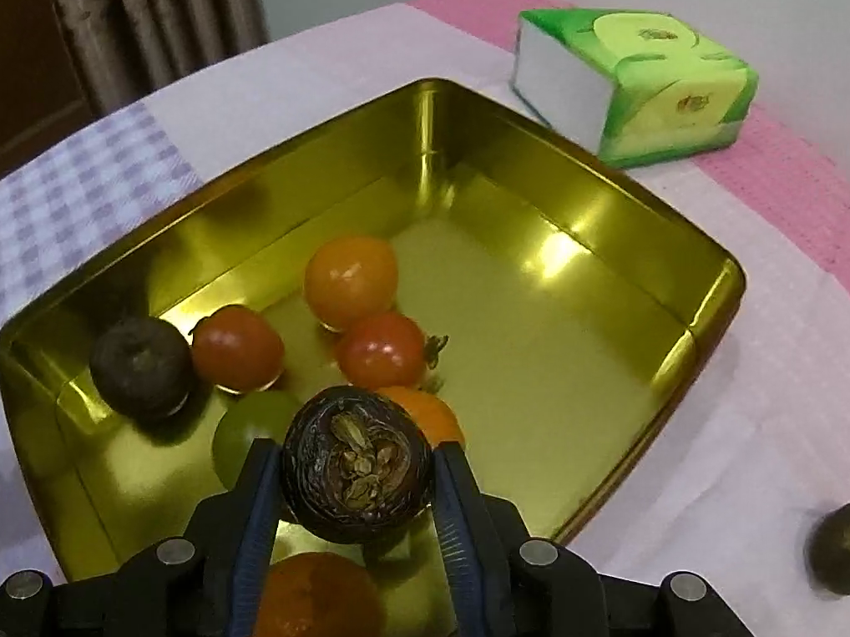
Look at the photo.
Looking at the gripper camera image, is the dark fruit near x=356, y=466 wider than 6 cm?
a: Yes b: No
b
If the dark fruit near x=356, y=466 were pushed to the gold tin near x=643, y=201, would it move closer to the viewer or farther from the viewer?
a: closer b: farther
b
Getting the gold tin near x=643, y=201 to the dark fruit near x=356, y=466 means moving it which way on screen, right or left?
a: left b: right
a
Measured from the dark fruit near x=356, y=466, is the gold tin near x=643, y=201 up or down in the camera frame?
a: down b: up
b
